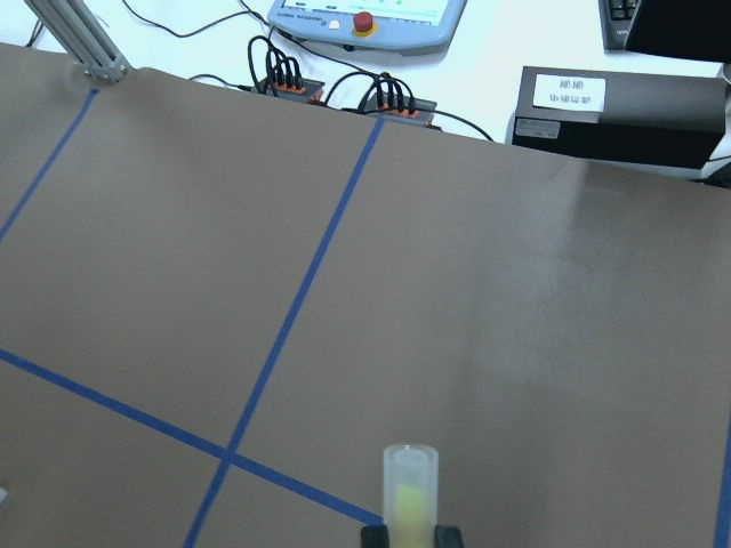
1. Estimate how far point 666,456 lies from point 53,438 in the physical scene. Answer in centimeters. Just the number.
58.4
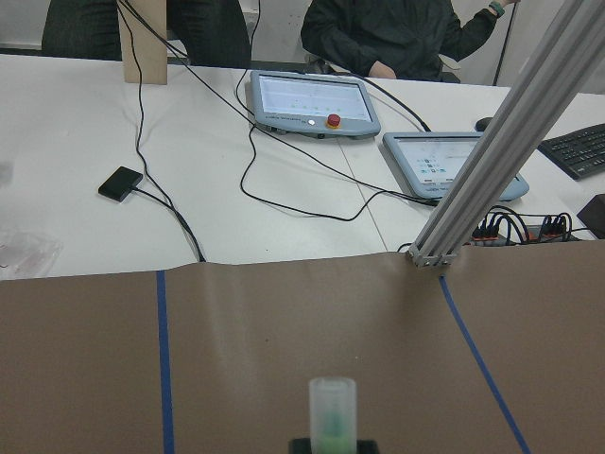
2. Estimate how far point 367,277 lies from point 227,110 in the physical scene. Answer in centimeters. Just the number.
57.3
